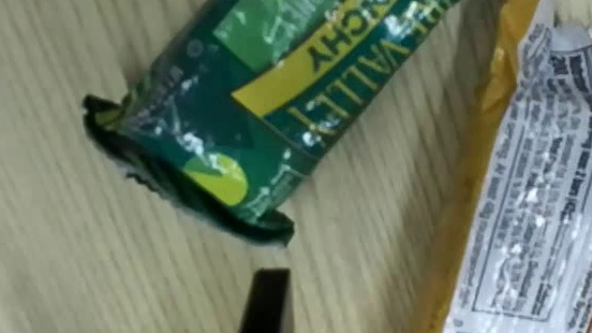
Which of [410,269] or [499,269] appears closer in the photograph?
[499,269]

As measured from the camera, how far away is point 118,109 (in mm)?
179

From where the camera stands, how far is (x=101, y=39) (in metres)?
0.182

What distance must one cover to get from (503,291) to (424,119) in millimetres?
45

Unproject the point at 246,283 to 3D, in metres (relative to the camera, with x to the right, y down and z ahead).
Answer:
(-0.013, 0.030, 0.204)

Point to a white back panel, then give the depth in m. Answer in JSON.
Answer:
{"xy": [542, 227], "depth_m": 0.173}

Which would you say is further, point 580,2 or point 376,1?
point 580,2

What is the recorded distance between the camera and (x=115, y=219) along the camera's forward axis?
19.7 centimetres

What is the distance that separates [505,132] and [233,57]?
6.0 cm

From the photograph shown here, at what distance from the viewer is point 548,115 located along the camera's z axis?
16.7 cm

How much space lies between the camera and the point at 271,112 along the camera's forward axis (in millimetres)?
163

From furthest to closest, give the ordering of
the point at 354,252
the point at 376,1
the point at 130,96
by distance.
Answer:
the point at 354,252
the point at 130,96
the point at 376,1

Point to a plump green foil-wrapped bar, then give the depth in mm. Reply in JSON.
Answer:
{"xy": [329, 35], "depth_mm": 159}

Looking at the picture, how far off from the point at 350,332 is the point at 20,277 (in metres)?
0.085

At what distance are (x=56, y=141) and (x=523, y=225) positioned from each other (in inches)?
4.32

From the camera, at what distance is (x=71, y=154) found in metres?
0.191

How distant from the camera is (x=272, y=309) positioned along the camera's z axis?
0.138m

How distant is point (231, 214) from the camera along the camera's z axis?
0.559 ft

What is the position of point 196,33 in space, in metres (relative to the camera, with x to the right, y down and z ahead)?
(-0.020, -0.027, 0.163)
